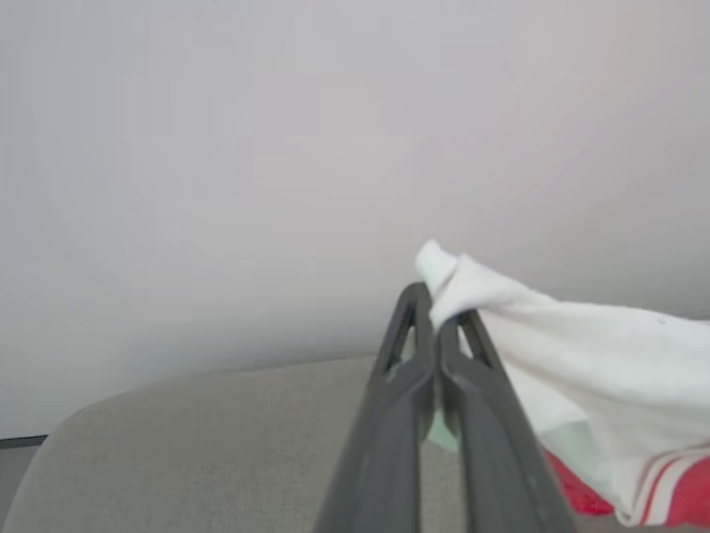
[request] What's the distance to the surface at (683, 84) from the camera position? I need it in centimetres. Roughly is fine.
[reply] Maybe 37 centimetres.
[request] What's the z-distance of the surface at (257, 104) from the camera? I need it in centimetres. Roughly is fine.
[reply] It's roughly 41 centimetres from the lens.
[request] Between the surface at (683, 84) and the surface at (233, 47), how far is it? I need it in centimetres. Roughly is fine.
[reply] 39 centimetres
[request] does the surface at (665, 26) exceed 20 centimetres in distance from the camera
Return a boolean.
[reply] True
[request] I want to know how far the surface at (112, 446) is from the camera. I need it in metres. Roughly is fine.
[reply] 0.49 metres or so.
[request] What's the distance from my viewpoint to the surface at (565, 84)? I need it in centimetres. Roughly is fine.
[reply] I'd say 38 centimetres.
